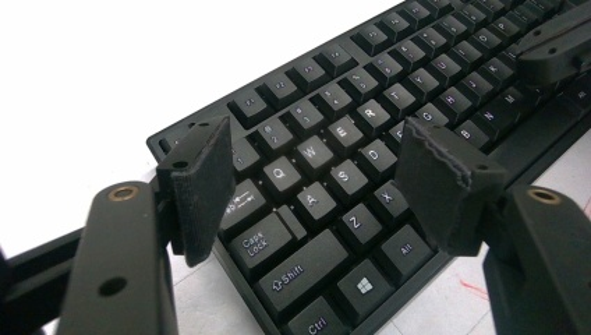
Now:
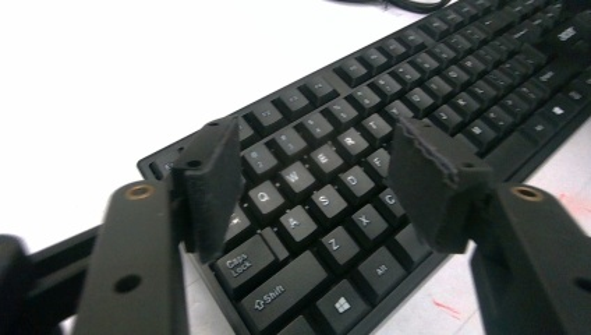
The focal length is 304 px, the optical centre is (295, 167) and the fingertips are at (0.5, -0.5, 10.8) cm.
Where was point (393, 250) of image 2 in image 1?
[418, 228]
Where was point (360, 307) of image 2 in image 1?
[383, 288]
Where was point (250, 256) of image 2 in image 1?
[266, 235]
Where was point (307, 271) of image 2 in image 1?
[327, 251]
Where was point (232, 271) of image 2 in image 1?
[248, 250]
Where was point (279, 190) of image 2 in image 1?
[295, 166]
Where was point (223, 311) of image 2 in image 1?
[240, 292]
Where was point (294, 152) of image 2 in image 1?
[311, 126]
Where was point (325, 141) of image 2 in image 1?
[343, 114]
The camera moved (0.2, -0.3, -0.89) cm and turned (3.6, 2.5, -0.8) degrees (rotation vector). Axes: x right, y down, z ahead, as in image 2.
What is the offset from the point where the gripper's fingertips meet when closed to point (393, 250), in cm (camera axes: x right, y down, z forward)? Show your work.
Match in image 1: (418, 228)
Lens distortion: small
Without the rotation = (418, 228) rotated by (-3.6, -2.5, 0.8) degrees = (404, 249)
Shift in x = 404 - 393 = 11 px
Pixels from centre = 404 - 295 = 109 px
Depth = (focal length × move right - pixels from centre × move ahead) / shift = (304 × 0.2 - 109 × (-0.89)) / 11 = (60.8 - (-97.01)) / 11 = 157.81 / 11 = 14.3 cm
Right of the camera = (x - centre x) × depth / focal length = (393 - 295) × 14.3 / 304 = 4.6 cm
Down from the camera = (y - centre y) × depth / focal length = (250 - 167) × 14.3 / 304 = 3.9 cm
Offset = (right, down, depth) - fingertips = (4.6, 3.9, 14.3) - (0.5, -0.5, 10.8) = (4.1, 4.4, 3.5) cm
Between the fingers? no
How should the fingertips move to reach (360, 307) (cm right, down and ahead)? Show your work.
Match in image 1: (383, 288)
Lens distortion: small
Without the rotation = (383, 288) rotated by (-3.6, -2.5, 0.8) degrees = (369, 310)
Shift in x = 369 - 360 = 9 px, too small to triangulate
Depth ≈ 12.6 cm
Right of the camera = (x - centre x) × depth / focal length = (360 - 295) × 12.6 / 304 = 2.7 cm
Down from the camera = (y - centre y) × depth / focal length = (307 - 167) × 12.6 / 304 = 5.8 cm
Offset = (right, down, depth) - fingertips = (2.7, 5.8, 12.6) - (0.5, -0.5, 10.8) = (2.2, 6.3, 1.8) cm
Between the fingers? no
